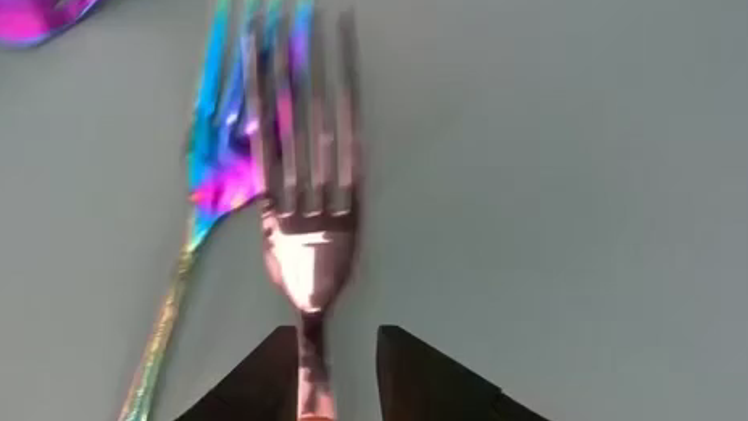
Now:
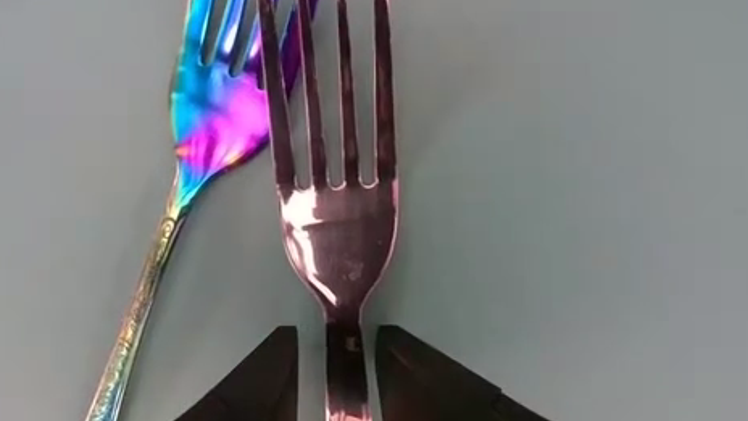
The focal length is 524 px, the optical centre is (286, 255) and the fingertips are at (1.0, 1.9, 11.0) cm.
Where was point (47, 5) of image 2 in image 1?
[84, 84]
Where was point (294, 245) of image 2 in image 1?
[273, 260]
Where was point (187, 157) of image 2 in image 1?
[199, 202]
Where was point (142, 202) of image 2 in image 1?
[164, 239]
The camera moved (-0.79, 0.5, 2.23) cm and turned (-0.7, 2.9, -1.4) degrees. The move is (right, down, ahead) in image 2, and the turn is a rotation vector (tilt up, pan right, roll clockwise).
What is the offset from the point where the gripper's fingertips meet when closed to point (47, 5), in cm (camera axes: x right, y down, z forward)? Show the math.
Same point in image 1: (84, 84)
Lens distortion: small
Without the rotation = (84, 84) rotated by (0.7, -2.9, 1.4) degrees = (56, 68)
Shift in y = 68 - 5 = 63 px
Pixels from centre = 68 - 255 = -187 px
Depth = (focal length × move down - pixels from centre × move ahead) / shift = (524 × 0.5 - (-187) × 2.23) / 63 = (262 - (-417.01)) / 63 = 679.01 / 63 = 10.8 cm
Right of the camera = (x - centre x) × depth / focal length = (47 - 286) × 10.8 / 524 = -4.9 cm
Down from the camera = (y - centre y) × depth / focal length = (5 - 255) × 10.8 / 524 = -5.2 cm
Offset = (right, down, depth) - fingertips = (-4.9, -5.2, 10.8) - (1.0, 1.9, 11.0) = (-5.9, -7.1, -0.2) cm
Would the fingertips close on that exact spot? no
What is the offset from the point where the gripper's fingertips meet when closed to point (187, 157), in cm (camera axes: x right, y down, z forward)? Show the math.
Same point in image 1: (199, 202)
Lens distortion: small
Without the rotation = (199, 202) rotated by (0.7, -2.9, 1.4) degrees = (173, 193)
Shift in y = 193 - 157 = 36 px
Pixels from centre = 193 - 255 = -62 px
Depth = (focal length × move down - pixels from centre × move ahead) / shift = (524 × 0.5 - (-62) × 2.23) / 36 = (262 - (-138.26)) / 36 = 400.26 / 36 = 11.1 cm
Right of the camera = (x - centre x) × depth / focal length = (187 - 286) × 11.1 / 524 = -2.1 cm
Down from the camera = (y - centre y) × depth / focal length = (157 - 255) × 11.1 / 524 = -2.1 cm
Offset = (right, down, depth) - fingertips = (-2.1, -2.1, 11.1) - (1.0, 1.9, 11.0) = (-3.1, -4.0, 0.1) cm
Would the fingertips close on that exact spot? no
